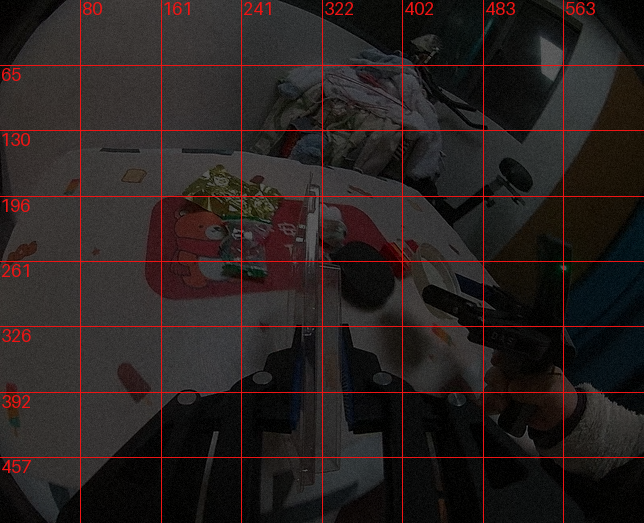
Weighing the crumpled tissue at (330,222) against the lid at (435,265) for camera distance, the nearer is the lid.
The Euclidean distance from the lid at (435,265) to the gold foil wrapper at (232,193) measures 29 cm.
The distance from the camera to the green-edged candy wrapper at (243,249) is 27 cm.
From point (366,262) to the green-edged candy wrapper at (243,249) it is 16 cm.
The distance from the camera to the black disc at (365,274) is 31 cm.
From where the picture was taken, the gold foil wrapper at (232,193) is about 32 cm away.
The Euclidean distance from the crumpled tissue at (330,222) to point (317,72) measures 97 cm.
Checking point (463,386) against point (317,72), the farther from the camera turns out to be point (317,72).
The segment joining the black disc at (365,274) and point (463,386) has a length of 22 cm.
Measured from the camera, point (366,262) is 33 cm away.
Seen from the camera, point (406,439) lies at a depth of 5 cm.
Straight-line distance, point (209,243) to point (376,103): 89 cm.
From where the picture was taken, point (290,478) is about 15 cm away.
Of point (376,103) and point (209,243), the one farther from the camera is point (376,103).
